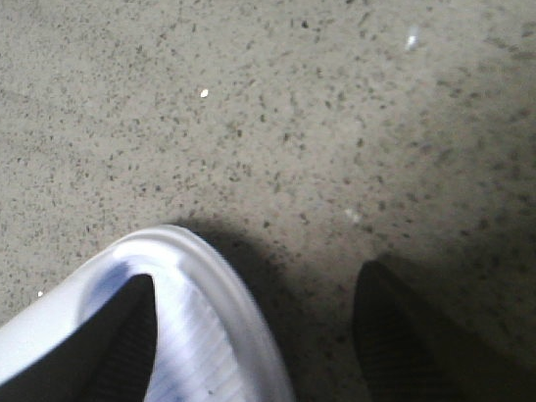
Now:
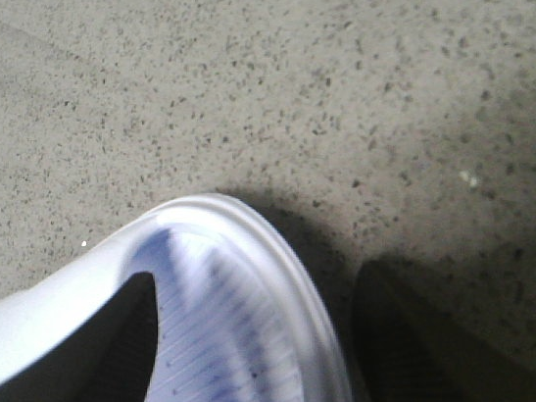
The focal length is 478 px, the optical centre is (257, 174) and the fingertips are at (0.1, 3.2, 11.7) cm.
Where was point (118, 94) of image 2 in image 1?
[64, 149]
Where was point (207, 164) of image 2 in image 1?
[143, 212]
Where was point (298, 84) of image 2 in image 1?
[215, 136]
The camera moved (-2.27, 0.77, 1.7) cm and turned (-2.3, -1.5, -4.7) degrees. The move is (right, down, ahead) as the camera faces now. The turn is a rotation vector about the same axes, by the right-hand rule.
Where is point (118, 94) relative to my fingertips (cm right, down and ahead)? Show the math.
Same point in image 1: (64, 149)
Lens distortion: small
With the camera's turn undone = (64, 149) rotated by (2.3, 1.5, 4.7) degrees = (81, 115)
Parallax in x = 81 − 118 = -37 px
Pixels from centre = 81 − 257 = -176 px
Depth = (focal length × move right − pixels from centre × move ahead) / parallax = (478 × (-2.27) − (-176) × 1.7) / (-37) = (-1085.06 − (-299.2)) / (-37) = -785.86 / (-37) = 21.2 cm
Right of the camera = (x − centre x) × depth / focal length = (118 − 257) × 21.2 / 478 = -6.2 cm
Down from the camera = (y − centre y) × depth / focal length = (94 − 174) × 21.2 / 478 = -3.5 cm
Offset = (right, down, depth) − fingertips = (-6.2, -3.5, 21.2) − (0.1, 3.2, 11.7) = (-6.3, -6.7, 9.5) cm
Would closing now pinch that exact spot? no
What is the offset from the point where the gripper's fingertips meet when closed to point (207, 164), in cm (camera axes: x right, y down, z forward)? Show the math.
Same point in image 1: (143, 212)
Lens distortion: small
With the camera's turn undone = (143, 212) rotated by (2.3, 1.5, 4.7) degrees = (154, 184)
Parallax in x = 154 − 207 = -53 px
Pixels from centre = 154 − 257 = -103 px
Depth = (focal length × move right − pixels from centre × move ahead) / parallax = (478 × (-2.27) − (-103) × 1.7) / (-53) = (-1085.06 − (-175.1)) / (-53) = -909.96 / (-53) = 17.2 cm
Right of the camera = (x − centre x) × depth / focal length = (207 − 257) × 17.2 / 478 = -1.8 cm
Down from the camera = (y − centre y) × depth / focal length = (164 − 174) × 17.2 / 478 = -0.4 cm
Offset = (right, down, depth) − fingertips = (-1.8, -0.4, 17.2) − (0.1, 3.2, 11.7) = (-1.9, -3.6, 5.5) cm
Would closing now pinch that exact spot? no
